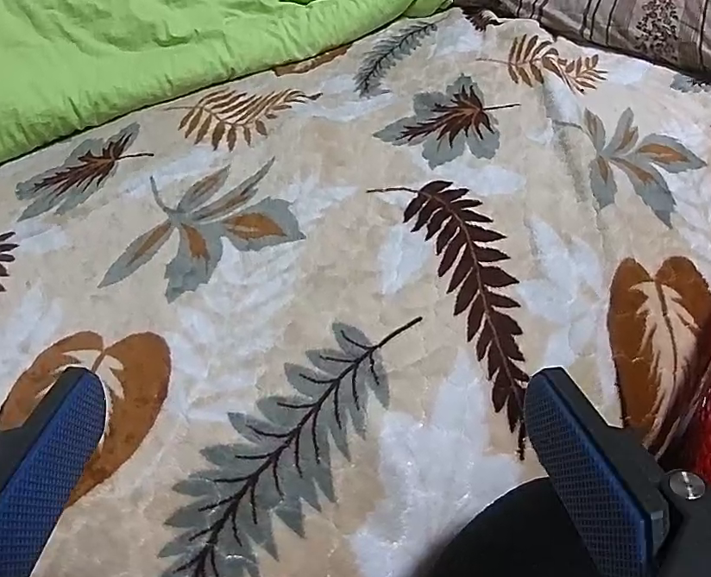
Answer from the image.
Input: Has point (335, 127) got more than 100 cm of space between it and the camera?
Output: no
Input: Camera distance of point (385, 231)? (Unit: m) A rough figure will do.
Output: It's roughly 0.37 m from the lens.
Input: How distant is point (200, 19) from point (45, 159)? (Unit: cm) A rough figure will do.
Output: ~28 cm
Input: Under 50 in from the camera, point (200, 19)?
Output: yes
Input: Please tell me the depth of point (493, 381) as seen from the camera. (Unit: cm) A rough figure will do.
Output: Around 28 cm.
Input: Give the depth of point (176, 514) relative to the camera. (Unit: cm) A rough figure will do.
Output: It's roughly 23 cm from the lens.
